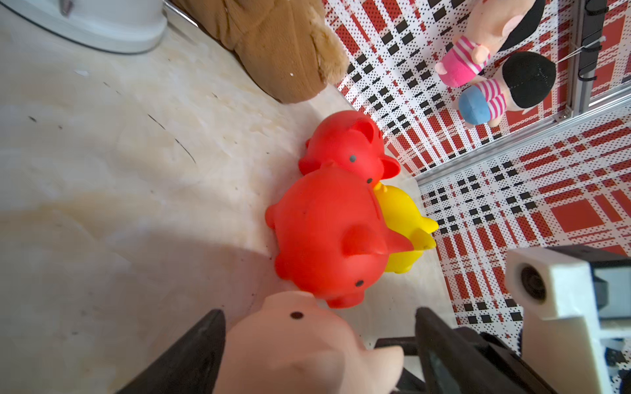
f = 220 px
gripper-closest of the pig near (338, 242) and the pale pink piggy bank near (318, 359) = the pale pink piggy bank
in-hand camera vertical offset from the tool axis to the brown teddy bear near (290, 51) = up 11.0 centimetres
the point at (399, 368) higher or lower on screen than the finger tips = lower
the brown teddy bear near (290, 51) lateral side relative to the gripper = left
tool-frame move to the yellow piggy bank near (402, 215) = right 11.2 centimetres, down 7.0 centimetres, forward 19.2 centimetres
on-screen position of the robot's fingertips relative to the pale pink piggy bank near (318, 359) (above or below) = above
